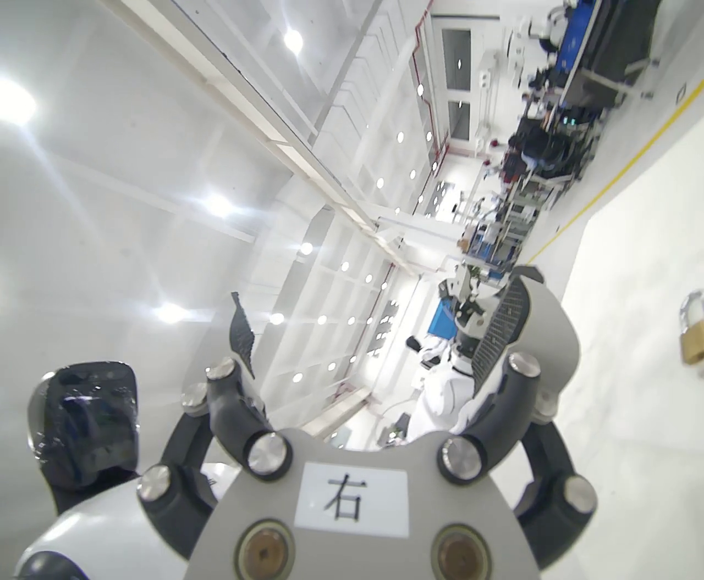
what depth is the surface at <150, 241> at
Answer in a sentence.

From where the picture was taken, the surface at <150, 241> is about 3.24 m away.

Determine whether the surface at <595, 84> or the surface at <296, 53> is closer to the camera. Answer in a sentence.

Comparing how far the surface at <595, 84> and the surface at <296, 53> are from the camera, the nearer is the surface at <595, 84>.

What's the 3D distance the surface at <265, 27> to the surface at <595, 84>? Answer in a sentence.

In the real scene, the surface at <265, 27> and the surface at <595, 84> are separated by 3.96 m, point to point.

